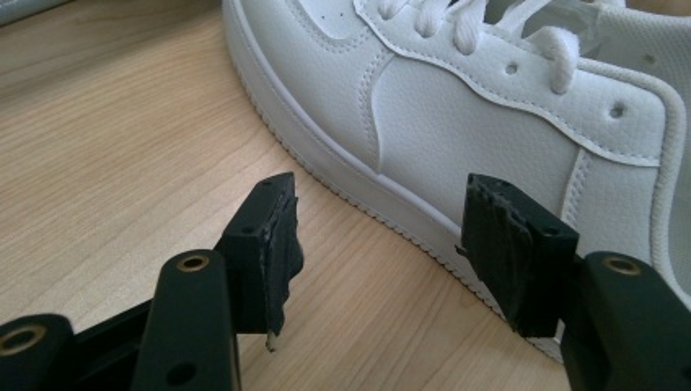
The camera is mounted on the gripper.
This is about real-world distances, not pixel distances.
Q: Give me the direct distance from the point at x=46, y=264 to the point at x=268, y=116.
A: Roughly 4.1 in.
Q: Give me the direct distance from the point at x=421, y=162 to the point at x=51, y=266.
A: Roughly 5.6 in.
Q: Give me the direct distance from the point at x=515, y=41 to the point at x=603, y=342.
A: Roughly 3.7 in.
